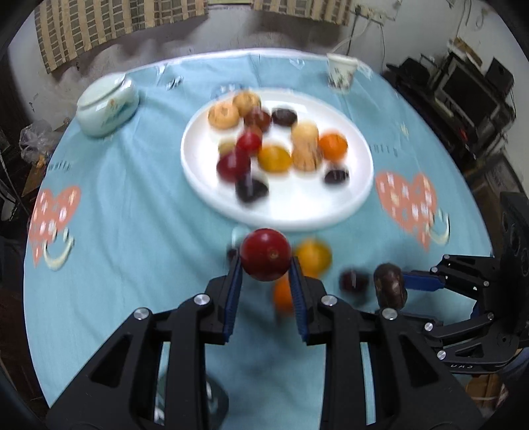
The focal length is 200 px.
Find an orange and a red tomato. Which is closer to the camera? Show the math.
Orange: pixel (333, 144), depth ≈ 24.5 cm
Red tomato: pixel (265, 251), depth ≈ 10.5 cm
Depths: 10.5 < 24.5
Answer: red tomato
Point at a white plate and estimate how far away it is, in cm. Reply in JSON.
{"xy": [300, 202], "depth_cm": 23.2}
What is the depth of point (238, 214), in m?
0.189
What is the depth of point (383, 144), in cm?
31.0
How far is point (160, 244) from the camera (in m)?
0.197
